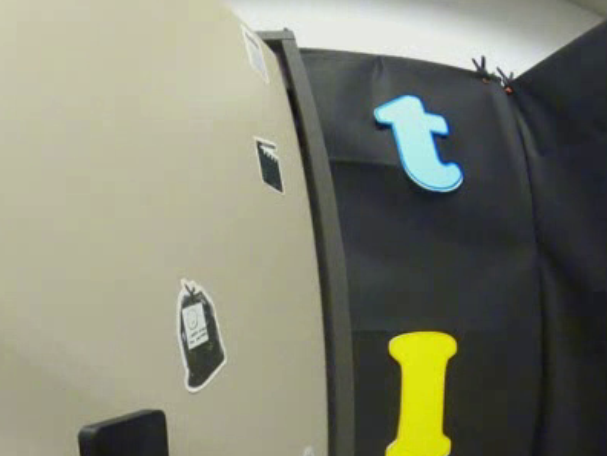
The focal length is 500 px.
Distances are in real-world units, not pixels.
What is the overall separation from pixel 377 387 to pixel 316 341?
68.6 cm

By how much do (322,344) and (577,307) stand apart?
94.8 cm

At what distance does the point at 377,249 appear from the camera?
1.094 meters

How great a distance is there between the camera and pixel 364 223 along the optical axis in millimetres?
1101

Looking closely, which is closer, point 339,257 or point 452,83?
point 339,257

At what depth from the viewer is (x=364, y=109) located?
119.3 centimetres

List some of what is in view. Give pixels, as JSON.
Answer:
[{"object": "cabinet door", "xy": [109, 307]}]

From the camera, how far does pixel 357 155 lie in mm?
1145

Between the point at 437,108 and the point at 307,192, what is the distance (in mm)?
936

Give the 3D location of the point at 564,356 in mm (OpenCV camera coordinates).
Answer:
(662, 289, 1093)

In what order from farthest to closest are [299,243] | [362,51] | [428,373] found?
[362,51], [428,373], [299,243]

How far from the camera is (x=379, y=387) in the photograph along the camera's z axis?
3.326 ft

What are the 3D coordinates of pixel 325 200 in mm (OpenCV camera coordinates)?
(21, -29, 463)

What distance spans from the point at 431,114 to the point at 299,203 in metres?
0.944

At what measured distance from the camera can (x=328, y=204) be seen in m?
0.463

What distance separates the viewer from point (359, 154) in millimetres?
1147

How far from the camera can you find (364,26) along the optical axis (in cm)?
133.1

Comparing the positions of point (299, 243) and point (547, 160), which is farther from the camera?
point (547, 160)
